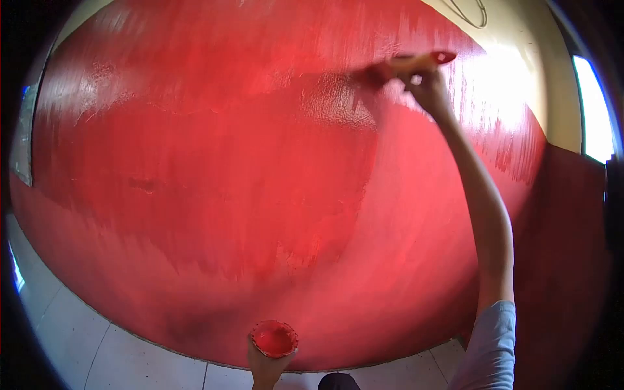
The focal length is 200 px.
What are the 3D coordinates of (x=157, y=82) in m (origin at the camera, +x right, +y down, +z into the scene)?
(-0.306, -0.239, 0.250)

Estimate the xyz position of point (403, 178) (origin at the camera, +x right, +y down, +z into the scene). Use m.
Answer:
(0.192, -0.051, 0.388)

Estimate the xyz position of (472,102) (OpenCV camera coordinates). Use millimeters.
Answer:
(407, -255, 336)

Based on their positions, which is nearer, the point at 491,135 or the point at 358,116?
the point at 358,116

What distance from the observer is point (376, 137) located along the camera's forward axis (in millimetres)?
350

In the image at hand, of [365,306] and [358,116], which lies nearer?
[358,116]

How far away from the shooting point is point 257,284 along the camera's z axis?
43.9 cm

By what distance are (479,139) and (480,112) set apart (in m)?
0.076

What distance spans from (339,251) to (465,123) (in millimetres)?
443

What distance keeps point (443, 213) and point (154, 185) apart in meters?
0.680

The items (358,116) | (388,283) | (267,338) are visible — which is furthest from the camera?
(388,283)

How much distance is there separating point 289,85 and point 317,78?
0.049 m

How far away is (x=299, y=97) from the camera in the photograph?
1.015 feet

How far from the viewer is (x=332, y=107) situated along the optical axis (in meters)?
0.321

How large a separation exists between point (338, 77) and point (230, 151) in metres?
0.232

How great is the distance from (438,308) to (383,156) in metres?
0.701

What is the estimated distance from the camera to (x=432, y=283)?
1.806 feet

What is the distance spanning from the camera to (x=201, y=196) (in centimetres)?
34.7

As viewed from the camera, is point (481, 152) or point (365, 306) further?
point (365, 306)

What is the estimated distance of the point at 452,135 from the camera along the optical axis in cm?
22.9

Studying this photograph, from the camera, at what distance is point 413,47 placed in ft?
0.937

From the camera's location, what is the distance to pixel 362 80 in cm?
30.4

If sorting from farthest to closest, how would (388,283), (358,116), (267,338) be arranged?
(388,283) → (267,338) → (358,116)
